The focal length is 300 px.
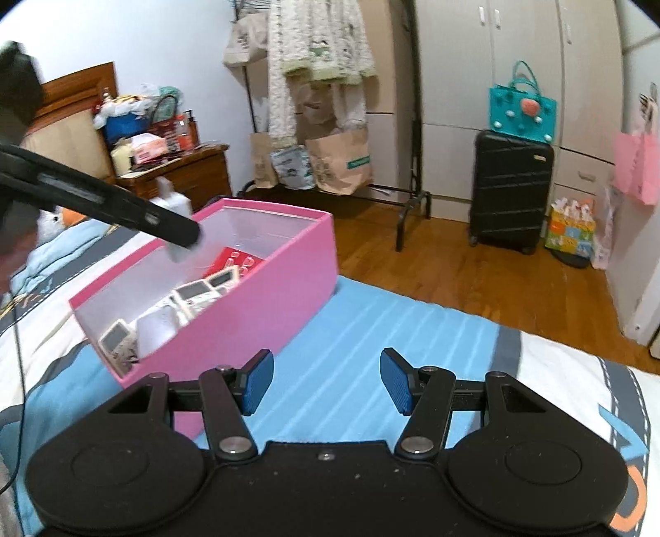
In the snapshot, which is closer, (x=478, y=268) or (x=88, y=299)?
(x=88, y=299)

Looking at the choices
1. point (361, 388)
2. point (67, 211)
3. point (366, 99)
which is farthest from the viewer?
point (366, 99)

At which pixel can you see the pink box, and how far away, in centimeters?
[264, 306], 30.0 centimeters

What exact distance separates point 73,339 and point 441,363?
54.1 cm

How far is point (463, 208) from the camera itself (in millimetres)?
1475

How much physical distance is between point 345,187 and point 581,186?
1224mm

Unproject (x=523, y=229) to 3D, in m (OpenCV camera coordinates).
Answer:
(0.895, -0.258, 1.170)

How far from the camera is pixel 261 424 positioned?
26.3 cm

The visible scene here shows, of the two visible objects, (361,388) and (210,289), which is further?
(210,289)

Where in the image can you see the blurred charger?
(181,250)

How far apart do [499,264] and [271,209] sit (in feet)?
3.77

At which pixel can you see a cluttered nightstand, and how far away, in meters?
(177, 169), 1.040 meters

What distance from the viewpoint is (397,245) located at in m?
1.32

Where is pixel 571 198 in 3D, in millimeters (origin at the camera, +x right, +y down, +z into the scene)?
(1214, -438, 1117)

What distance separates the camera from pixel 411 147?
5.285 ft

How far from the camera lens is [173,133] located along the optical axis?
107.6 centimetres

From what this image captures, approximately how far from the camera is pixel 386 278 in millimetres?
1188

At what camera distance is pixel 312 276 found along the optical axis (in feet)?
1.18

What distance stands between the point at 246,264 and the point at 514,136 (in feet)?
3.97

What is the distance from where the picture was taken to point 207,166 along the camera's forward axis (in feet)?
3.76
